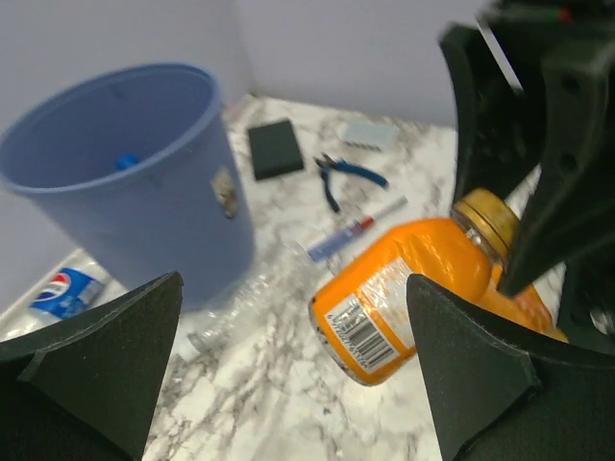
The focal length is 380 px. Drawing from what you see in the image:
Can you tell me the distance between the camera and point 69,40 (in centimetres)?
57.2

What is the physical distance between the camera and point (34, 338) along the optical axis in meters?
0.085

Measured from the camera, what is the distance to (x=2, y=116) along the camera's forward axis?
52.8 cm

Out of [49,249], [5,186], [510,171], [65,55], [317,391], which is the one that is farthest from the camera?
[49,249]

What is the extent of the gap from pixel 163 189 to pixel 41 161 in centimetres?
18.8

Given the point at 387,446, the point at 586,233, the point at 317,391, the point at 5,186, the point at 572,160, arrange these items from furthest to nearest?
1. the point at 317,391
2. the point at 387,446
3. the point at 5,186
4. the point at 586,233
5. the point at 572,160

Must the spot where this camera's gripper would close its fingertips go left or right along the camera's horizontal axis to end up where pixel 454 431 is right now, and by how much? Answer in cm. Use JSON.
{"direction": "right", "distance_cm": 4.6}

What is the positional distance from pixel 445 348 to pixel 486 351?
26mm

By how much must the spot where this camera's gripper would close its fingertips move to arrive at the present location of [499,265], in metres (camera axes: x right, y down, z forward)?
(0.107, -0.003, 0.049)

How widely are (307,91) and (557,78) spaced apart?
0.840 meters

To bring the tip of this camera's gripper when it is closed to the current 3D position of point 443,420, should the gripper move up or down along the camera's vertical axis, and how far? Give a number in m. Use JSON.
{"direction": "down", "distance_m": 0.036}

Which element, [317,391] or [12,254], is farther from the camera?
[12,254]

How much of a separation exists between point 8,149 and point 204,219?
0.214m

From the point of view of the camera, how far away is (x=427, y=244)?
7.55 inches

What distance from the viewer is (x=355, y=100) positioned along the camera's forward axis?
2.837 feet

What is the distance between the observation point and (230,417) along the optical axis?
0.445 m

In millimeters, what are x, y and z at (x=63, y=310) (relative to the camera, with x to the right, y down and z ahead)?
(-354, 108, 534)

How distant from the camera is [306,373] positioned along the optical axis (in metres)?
0.469

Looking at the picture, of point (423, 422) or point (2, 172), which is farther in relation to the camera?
point (423, 422)

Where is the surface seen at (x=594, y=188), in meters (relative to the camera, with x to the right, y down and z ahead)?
(0.123, -0.020, 0.161)

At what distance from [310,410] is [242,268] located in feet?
0.677

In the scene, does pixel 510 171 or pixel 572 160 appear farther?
pixel 510 171

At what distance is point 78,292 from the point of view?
554mm

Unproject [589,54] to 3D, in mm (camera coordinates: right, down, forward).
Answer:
(94, -61, 125)

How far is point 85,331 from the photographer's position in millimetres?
88

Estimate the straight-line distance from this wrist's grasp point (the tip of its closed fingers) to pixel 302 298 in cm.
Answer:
39.8

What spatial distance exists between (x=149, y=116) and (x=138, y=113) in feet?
0.045
